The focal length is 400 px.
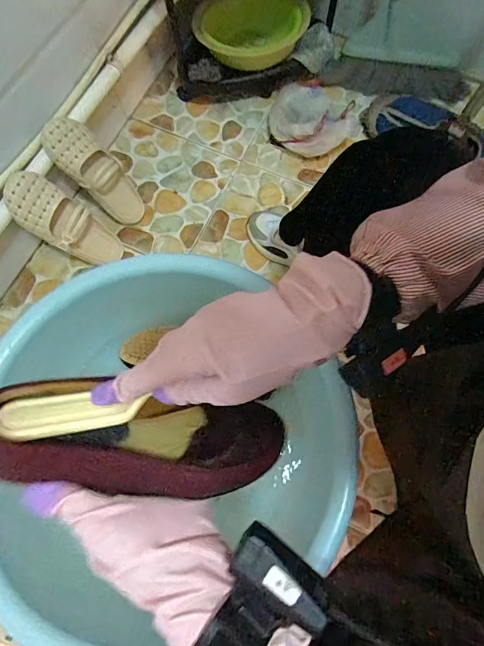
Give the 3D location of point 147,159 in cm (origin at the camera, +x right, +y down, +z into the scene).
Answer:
(-21.3, -37.4, 90.2)

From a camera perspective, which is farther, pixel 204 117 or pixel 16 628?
pixel 204 117

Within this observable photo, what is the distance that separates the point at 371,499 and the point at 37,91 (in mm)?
922

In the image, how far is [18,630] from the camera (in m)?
0.42

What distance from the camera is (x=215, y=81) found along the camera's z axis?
816 mm

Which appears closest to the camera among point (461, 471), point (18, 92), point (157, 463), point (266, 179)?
point (157, 463)

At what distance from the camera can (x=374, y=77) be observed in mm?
829

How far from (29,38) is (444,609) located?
36.08 inches

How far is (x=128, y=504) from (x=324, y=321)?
0.631ft

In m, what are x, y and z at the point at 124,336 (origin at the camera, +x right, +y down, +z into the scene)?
(-0.182, 0.019, 0.646)

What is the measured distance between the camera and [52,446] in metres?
0.30

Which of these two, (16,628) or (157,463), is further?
(16,628)

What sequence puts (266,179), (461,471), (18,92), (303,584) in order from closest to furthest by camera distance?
(303,584), (461,471), (18,92), (266,179)

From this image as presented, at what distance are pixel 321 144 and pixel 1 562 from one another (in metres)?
0.84

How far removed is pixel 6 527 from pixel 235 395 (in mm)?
346

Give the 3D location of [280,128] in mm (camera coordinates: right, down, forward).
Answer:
(82, -414, 826)

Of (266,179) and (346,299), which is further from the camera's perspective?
(266,179)

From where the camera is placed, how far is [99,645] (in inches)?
16.79

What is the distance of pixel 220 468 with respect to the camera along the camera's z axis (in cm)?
32.4

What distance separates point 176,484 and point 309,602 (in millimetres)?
119

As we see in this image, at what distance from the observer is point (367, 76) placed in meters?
0.83

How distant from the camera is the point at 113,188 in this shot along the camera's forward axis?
77.2 cm

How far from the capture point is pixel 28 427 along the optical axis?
29.6 cm
